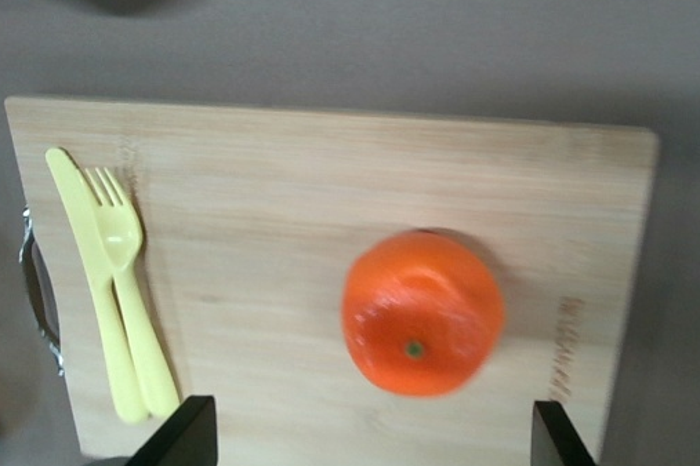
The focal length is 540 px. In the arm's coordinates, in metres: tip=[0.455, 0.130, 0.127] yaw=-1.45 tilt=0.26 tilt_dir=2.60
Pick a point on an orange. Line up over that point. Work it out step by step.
Orange: at (424, 310)
Where the gripper would land: (409, 328)
Offset right in the image ≈ 0.006 m
Offset up in the image ≈ 0.008 m
Image right, in the arm's axes = (cos(yaw), sin(yaw)) = (cos(-1.45), sin(-1.45)) = (0.121, -0.993)
Image up, in the arm's axes = (-sin(yaw), cos(yaw)) = (0.993, 0.121)
Move = offset right × image right + offset up × image up = 0.006 × (0.121, -0.993) + 0.008 × (0.993, 0.121) = (0.009, -0.005) m
New position = tip + move = (0.455, 0.130) + (0.009, -0.005) = (0.464, 0.125) m
Distance to move = √(0.009² + (-0.005)²) = 0.010 m
Lined up before the move (within 0.02 m)? 0.010 < 0.02, so yes
